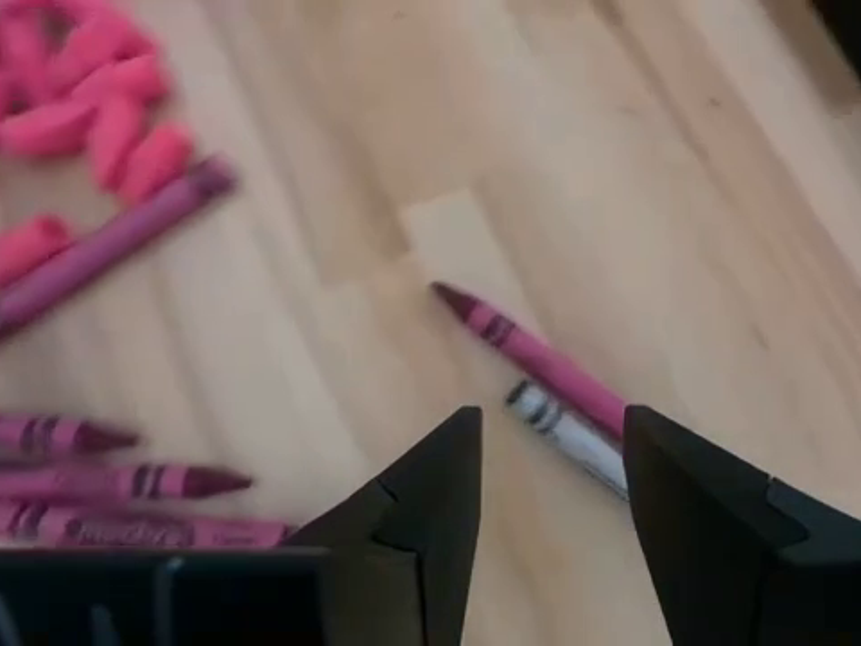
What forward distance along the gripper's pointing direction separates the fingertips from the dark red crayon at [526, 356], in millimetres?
Approx. 46 mm.
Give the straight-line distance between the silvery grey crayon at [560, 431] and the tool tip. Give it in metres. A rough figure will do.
Approx. 0.05 m.
